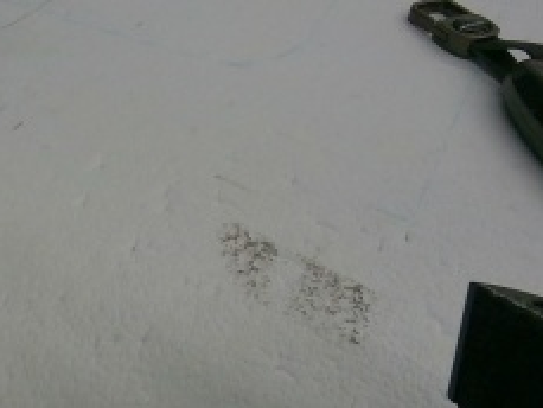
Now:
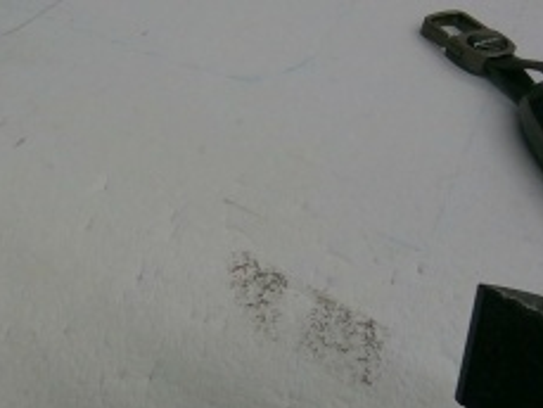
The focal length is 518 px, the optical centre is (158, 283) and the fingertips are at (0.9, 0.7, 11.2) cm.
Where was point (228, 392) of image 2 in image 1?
[220, 352]
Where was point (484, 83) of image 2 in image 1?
[470, 65]
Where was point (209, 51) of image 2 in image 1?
[202, 39]
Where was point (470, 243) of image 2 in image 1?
[456, 212]
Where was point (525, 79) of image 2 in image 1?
[508, 59]
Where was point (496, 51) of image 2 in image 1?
[481, 33]
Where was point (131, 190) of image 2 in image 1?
[126, 168]
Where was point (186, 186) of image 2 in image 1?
[178, 163]
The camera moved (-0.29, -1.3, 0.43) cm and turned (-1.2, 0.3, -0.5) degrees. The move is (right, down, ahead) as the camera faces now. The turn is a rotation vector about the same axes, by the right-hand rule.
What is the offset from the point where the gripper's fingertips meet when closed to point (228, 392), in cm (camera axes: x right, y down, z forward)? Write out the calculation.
Match in image 1: (220, 352)
Lens distortion: small
With the camera's turn undone = (220, 352) rotated by (1.2, -0.3, 0.5) degrees = (217, 341)
Disparity in y = 341 - 392 = -51 px
Pixels from centre = 341 - 283 = 58 px
Depth = (focal length * move down - pixels from centre * move ahead) / disparity = (518 * (-1.3) - 58 * 0.43) / (-51) = (-673.4 - 24.94) / (-51) = -698.34 / (-51) = 13.7 cm
Right of the camera = (x - centre x) * depth / focal length = (228 - 158) * 13.7 / 518 = 1.9 cm
Down from the camera = (y - centre y) * depth / focal length = (392 - 283) * 13.7 / 518 = 2.9 cm
From the fingertips = (right, down, depth) - fingertips = (1.9, 2.9, 13.7) - (0.9, 0.7, 11.2) = (1.0, 2.2, 2.5) cm
If I closed now, would that point be between the fingertips? no
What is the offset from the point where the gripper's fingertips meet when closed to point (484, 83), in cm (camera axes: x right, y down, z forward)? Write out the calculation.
Match in image 1: (470, 65)
Lens distortion: small
With the camera's turn undone = (470, 65) rotated by (1.2, -0.3, 0.5) degrees = (471, 56)
Disparity in y = 56 - 83 = -27 px
Pixels from centre = 56 - 283 = -227 px
Depth = (focal length * move down - pixels from centre * move ahead) / disparity = (518 * (-1.3) - (-227) * 0.43) / (-27) = (-673.4 - (-97.61)) / (-27) = -575.79 / (-27) = 21.3 cm
Right of the camera ~ 13.6 cm
Down from the camera ~ -8.4 cm
From the fingertips = (right, down, depth) - fingertips = (13.6, -8.4, 21.3) - (0.9, 0.7, 11.2) = (12.7, -9.1, 10.1) cm
If I closed now, would that point be between the fingertips? no
